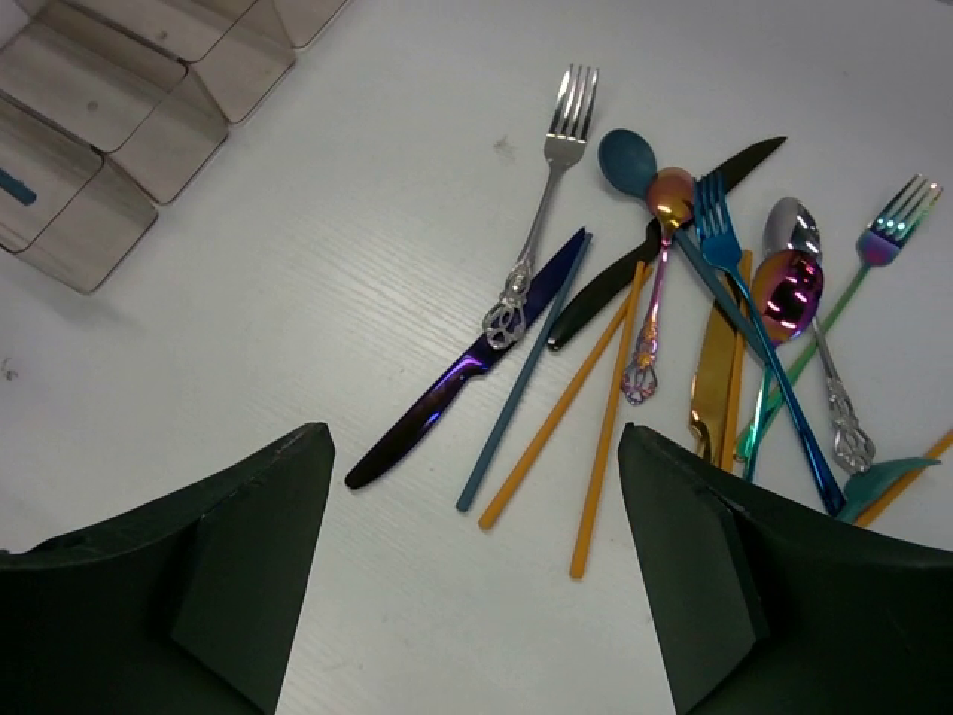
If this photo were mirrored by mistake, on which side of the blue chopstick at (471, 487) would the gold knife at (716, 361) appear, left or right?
Left
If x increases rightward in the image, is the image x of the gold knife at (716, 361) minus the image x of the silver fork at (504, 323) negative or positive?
Positive
